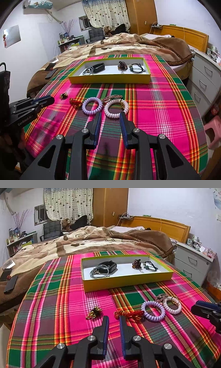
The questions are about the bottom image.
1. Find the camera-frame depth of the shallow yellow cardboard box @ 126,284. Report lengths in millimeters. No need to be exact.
256 mm
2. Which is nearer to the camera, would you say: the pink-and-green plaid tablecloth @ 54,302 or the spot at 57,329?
the spot at 57,329
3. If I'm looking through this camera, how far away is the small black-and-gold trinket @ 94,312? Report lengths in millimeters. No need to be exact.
174 mm
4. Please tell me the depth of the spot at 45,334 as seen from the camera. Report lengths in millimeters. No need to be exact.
131 mm
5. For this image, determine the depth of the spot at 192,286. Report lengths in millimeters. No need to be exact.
281 mm
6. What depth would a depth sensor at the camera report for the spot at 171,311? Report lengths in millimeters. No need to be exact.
179 mm
